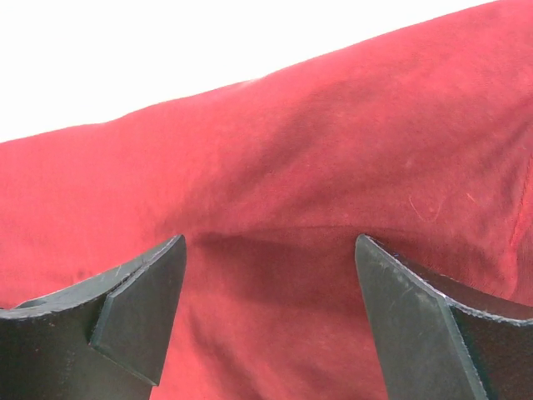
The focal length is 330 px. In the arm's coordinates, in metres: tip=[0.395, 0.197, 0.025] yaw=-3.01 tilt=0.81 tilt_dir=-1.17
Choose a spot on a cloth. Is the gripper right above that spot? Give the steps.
Cloth: pixel (393, 137)
Going straight down, the gripper lands at: (270, 244)
Error right in the picture ≈ 0.051 m
Error up in the picture ≈ 0.046 m
Picture right, in the arm's axes = (cos(yaw), sin(yaw)) = (cos(-3.01), sin(-3.01)) = (-0.991, -0.131)
Picture up, in the arm's axes = (-sin(yaw), cos(yaw)) = (0.131, -0.991)
Move = error right × picture right + error up × picture up = 0.051 × (-0.991, -0.131) + 0.046 × (0.131, -0.991) = (-0.045, -0.052) m
Goal = tip + move = (0.395, 0.197) + (-0.045, -0.052) = (0.350, 0.145) m
Distance to move = √((-0.045)² + (-0.052)²) = 0.069 m
Lined up (within 0.02 m)? 0.069 ≥ 0.02, so no
